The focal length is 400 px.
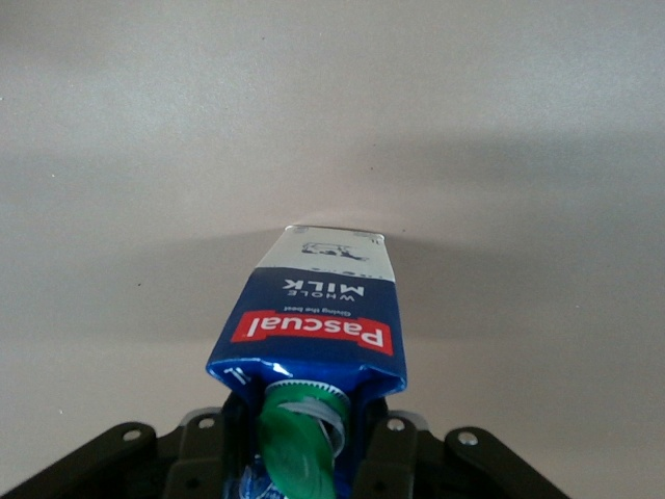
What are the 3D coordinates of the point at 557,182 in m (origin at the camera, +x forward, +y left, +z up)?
(0.294, -0.163, 0.052)

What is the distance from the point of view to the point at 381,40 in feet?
0.876

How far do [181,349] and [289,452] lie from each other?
25.5 centimetres

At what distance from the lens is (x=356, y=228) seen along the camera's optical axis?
0.307m

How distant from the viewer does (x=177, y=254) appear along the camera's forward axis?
0.318m

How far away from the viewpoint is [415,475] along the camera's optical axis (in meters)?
0.104

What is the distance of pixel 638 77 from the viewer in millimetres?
271

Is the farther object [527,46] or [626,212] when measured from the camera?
[626,212]

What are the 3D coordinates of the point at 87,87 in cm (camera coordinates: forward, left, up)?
(28.1, 17.4, 11.7)

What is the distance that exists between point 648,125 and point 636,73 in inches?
1.46

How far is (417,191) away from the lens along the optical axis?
0.298 metres

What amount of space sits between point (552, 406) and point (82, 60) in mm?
462

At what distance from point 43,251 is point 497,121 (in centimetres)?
36.1

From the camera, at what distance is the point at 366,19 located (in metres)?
0.264

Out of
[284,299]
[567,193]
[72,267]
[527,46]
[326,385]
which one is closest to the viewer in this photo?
[326,385]

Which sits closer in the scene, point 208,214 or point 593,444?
point 208,214

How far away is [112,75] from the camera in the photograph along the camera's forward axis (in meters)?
0.278

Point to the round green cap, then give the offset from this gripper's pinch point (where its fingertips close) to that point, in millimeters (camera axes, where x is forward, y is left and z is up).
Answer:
(299, 442), offset (-45, 0, 6)
